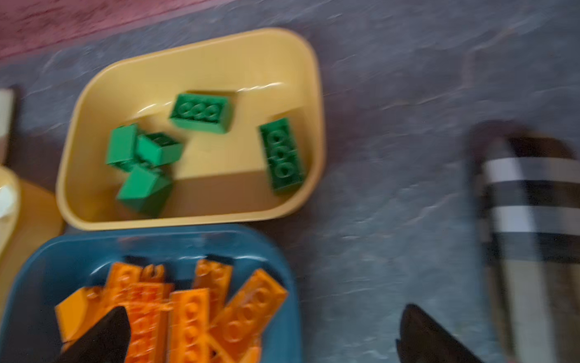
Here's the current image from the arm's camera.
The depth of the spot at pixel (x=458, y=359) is 7.4 cm.
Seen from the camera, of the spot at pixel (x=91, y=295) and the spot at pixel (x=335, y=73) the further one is the spot at pixel (x=335, y=73).
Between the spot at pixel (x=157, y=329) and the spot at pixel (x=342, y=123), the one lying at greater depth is the spot at pixel (x=342, y=123).
